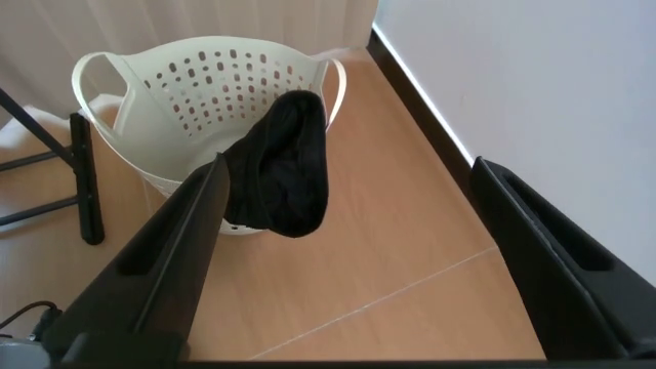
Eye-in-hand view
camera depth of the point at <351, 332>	75.4 centimeters
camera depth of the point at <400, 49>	105.7 centimeters
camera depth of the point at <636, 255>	61.1 centimeters
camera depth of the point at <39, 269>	74.9 centimeters
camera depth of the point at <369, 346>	74.3 centimeters
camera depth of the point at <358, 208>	91.7 centimeters
